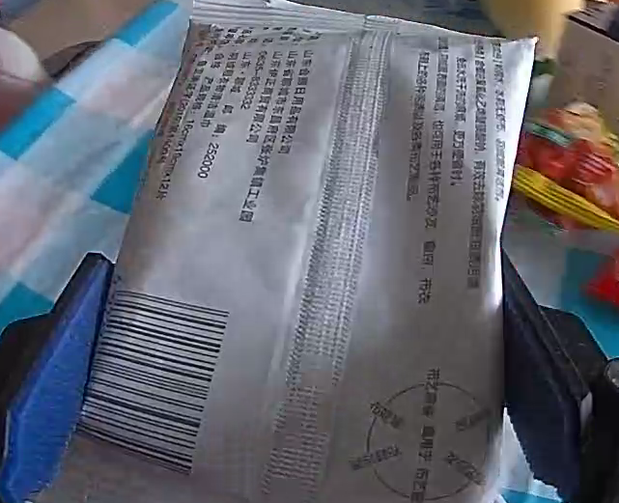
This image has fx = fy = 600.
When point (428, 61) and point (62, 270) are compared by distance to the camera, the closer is point (428, 61).
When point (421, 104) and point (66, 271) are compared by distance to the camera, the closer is point (421, 104).
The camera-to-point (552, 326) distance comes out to 9.2 centimetres.
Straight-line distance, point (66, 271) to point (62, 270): 0.2 centimetres.
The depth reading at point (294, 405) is 9.9 centimetres.
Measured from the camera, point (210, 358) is 10.3 centimetres away.
